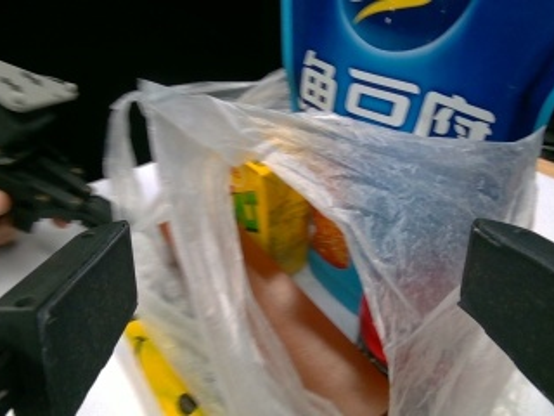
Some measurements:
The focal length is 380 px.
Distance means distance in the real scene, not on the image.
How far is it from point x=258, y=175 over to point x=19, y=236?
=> Just about 0.260 m.
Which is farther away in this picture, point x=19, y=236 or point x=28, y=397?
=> It would be point x=19, y=236.
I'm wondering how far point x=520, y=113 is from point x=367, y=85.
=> That's roughly 0.072 m.
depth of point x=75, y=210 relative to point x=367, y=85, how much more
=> by 0.074 m
